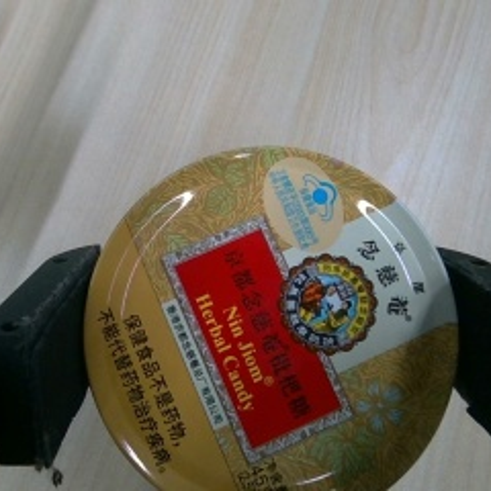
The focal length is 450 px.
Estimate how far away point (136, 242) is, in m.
0.080
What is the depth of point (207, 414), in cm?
7.7
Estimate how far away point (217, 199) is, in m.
0.081
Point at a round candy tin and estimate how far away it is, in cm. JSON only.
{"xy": [273, 332], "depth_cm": 7.8}
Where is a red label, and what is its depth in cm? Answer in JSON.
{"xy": [273, 371], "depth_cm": 7.8}
